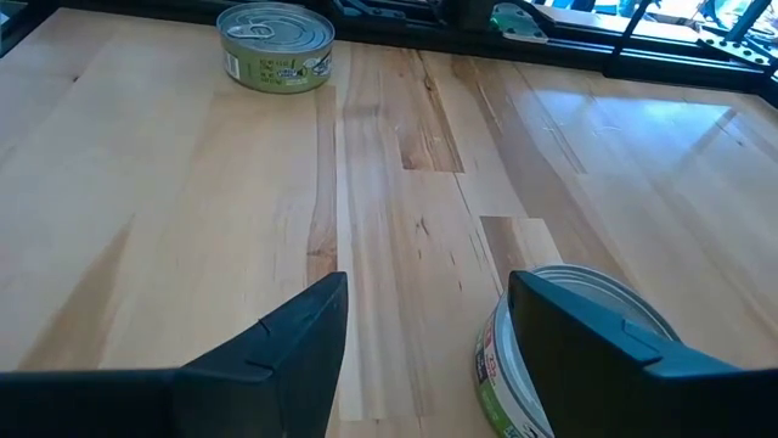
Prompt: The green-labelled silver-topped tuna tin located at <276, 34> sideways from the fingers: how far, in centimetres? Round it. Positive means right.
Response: -10

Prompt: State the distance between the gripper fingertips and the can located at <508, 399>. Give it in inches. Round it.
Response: 3

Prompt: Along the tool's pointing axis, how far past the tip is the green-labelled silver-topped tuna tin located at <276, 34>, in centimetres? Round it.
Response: 24

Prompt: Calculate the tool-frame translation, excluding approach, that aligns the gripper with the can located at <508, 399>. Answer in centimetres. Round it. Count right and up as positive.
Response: (3, -6)

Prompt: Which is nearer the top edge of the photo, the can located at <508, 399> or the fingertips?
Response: the fingertips

